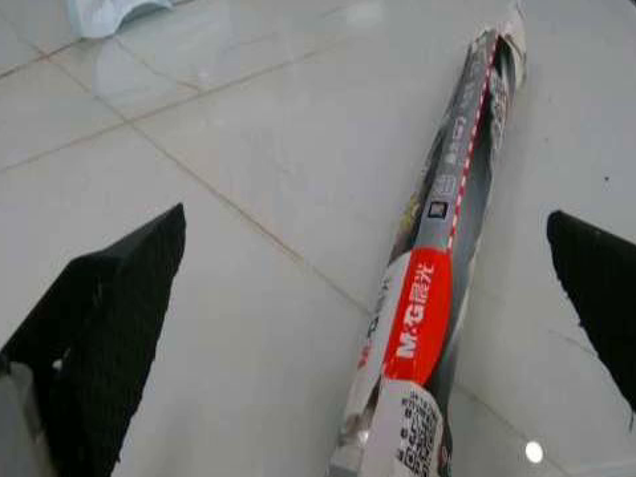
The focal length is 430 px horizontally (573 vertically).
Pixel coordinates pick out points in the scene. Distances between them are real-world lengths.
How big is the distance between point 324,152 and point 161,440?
0.444ft

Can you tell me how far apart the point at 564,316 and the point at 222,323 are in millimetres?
140

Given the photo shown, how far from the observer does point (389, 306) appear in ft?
0.490

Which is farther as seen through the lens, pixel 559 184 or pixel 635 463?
pixel 559 184

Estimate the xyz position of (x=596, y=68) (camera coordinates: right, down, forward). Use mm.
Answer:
(165, -75, 249)

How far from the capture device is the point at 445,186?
17.0 cm

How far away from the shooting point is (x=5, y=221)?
0.242 meters

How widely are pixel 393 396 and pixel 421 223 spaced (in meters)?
0.054

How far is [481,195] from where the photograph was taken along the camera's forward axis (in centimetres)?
17.1

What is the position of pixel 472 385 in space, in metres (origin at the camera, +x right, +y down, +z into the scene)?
(0.057, 0.041, 0.160)

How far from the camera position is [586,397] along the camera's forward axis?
0.499ft

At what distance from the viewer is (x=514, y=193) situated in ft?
0.677

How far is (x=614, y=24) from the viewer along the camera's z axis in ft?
0.883

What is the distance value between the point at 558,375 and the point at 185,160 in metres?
0.203

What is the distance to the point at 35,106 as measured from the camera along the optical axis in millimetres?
304

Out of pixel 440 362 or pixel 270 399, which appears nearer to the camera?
pixel 440 362
